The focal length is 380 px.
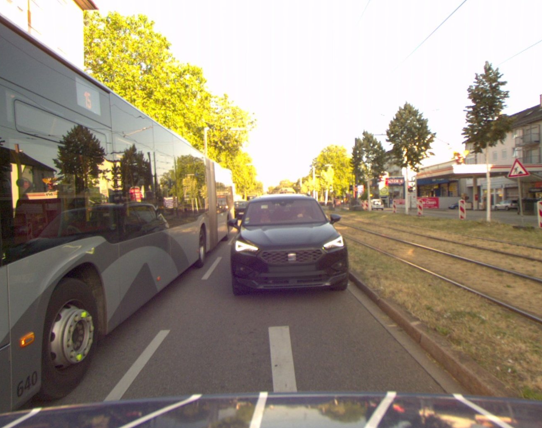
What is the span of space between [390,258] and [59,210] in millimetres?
7772

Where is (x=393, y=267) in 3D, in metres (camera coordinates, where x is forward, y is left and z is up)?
(8.51, -2.74, -1.18)

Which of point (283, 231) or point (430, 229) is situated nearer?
point (283, 231)

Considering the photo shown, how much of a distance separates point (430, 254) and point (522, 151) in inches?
2104

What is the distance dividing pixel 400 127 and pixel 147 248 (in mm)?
25714

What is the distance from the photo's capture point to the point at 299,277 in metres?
5.53

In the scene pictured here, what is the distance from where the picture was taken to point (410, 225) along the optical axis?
2076 centimetres

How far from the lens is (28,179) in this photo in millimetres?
6409

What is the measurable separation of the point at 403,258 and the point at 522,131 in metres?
55.0

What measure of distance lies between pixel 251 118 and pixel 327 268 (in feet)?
151

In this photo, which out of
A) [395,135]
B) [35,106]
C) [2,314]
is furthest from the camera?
[395,135]

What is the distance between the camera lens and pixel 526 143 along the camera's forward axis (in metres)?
50.4

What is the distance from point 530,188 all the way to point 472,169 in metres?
14.2

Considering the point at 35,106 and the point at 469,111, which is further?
the point at 469,111

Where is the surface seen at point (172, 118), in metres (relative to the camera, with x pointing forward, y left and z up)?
(29.82, 7.89, 7.62)

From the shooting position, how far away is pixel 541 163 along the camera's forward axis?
43.4 metres

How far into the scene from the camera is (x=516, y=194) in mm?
55461

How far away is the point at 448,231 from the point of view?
55.6 feet

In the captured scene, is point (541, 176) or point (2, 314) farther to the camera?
point (541, 176)

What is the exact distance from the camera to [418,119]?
26651mm

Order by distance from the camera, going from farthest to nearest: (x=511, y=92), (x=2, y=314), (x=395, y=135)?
(x=395, y=135) → (x=511, y=92) → (x=2, y=314)

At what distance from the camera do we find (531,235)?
14.1 metres

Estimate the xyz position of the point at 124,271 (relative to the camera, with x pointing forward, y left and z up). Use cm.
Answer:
(421, 164, -64)
